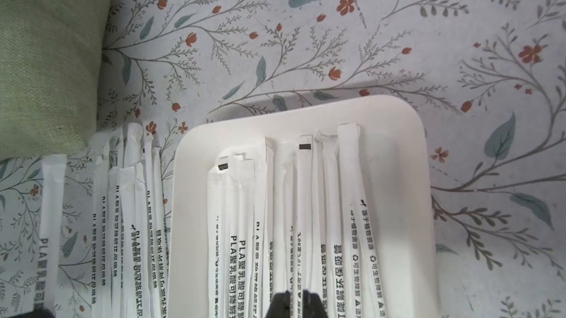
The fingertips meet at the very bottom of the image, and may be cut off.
1. The straw located at (x=304, y=189): still ahead of the fingertips after they advance 0.2 m in the direction they face?
Nope.
2. How far are you from the box located at (x=413, y=189)? Measure from the fingertips. Measure in m.
0.123 m.
3. How far laterally do the gripper fingers have to travel to be aligned with the straw located at (x=304, y=189) (m)?
Right by 0.006 m.
